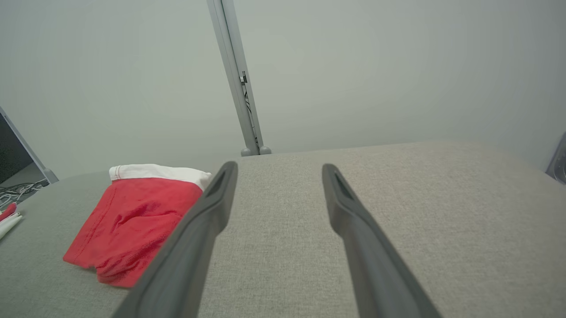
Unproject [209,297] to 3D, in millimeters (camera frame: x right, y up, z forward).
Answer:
(-71, -140, 211)

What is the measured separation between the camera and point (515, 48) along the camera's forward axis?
0.51 m

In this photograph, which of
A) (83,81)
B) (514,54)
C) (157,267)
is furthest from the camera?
(83,81)

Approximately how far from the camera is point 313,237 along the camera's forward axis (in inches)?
9.88

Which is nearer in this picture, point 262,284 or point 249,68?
point 262,284

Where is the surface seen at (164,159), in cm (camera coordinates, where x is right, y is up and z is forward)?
(-44.9, -1.0, 82.6)

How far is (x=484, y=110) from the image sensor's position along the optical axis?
0.60 metres

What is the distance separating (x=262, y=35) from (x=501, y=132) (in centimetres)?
76.3

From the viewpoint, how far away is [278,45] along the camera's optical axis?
0.58m

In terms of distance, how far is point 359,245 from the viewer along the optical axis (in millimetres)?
68

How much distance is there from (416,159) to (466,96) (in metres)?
0.41

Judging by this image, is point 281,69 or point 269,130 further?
point 269,130

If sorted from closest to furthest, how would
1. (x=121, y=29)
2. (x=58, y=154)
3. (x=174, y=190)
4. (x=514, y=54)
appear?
(x=174, y=190), (x=514, y=54), (x=121, y=29), (x=58, y=154)

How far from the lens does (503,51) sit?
0.52m

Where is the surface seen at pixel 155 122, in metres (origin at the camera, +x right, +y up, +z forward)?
(-0.436, 0.120, 0.748)

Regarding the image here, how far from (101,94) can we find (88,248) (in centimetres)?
66.5

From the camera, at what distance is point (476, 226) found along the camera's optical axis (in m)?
0.23

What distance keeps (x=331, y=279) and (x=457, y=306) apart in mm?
108

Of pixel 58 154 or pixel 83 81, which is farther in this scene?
pixel 58 154

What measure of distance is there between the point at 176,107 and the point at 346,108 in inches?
21.61

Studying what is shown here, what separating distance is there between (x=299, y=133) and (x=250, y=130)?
0.17m

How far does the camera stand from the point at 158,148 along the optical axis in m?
0.80

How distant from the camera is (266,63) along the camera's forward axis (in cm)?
61.3
